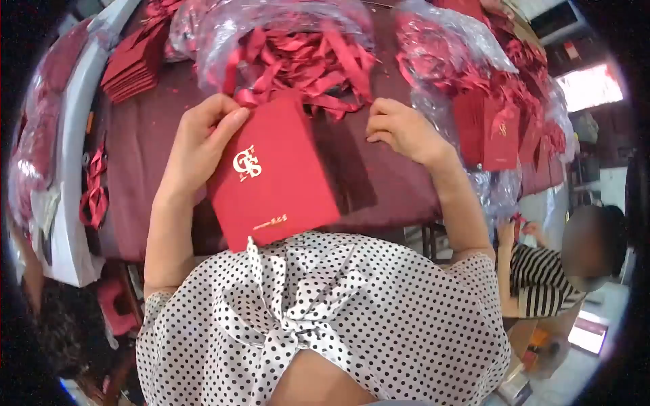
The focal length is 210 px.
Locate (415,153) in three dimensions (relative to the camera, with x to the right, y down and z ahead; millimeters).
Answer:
(121, -66, 254)

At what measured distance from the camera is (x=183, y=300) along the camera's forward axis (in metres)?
0.157

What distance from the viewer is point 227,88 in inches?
8.53

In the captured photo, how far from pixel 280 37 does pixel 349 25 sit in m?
0.100

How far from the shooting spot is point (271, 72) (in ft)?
0.781

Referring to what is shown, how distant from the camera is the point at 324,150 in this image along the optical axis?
311 millimetres

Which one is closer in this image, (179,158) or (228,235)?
(179,158)

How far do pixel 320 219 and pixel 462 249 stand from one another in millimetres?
246

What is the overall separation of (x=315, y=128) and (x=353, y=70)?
11.0 cm

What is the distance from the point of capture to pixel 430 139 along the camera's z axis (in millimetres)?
240

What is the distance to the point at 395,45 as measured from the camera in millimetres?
324

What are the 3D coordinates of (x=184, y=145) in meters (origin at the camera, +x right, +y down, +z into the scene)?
(-0.131, -0.053, 0.156)

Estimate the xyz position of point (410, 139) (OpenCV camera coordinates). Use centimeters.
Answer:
(11.4, -8.3, 24.8)

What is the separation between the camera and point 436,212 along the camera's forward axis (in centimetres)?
34.3

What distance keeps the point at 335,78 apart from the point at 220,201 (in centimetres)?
23.7

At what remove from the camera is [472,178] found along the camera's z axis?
1.190ft

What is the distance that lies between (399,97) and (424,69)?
8.8 centimetres

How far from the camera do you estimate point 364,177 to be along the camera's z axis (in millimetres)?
320

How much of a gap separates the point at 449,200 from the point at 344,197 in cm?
15.9
